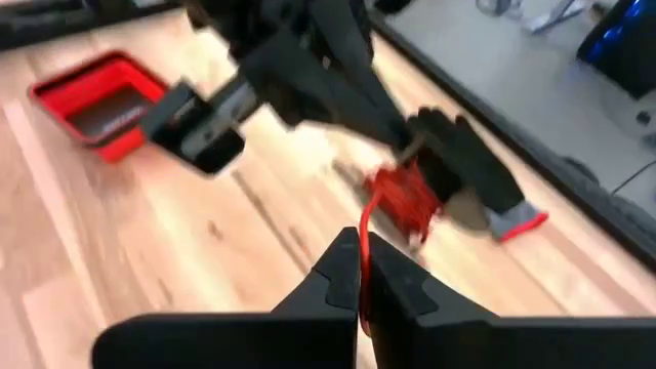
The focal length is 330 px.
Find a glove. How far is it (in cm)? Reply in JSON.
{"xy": [454, 141], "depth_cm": 46.1}
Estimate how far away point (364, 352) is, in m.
0.319
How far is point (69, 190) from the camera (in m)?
0.359
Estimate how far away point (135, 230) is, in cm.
34.8
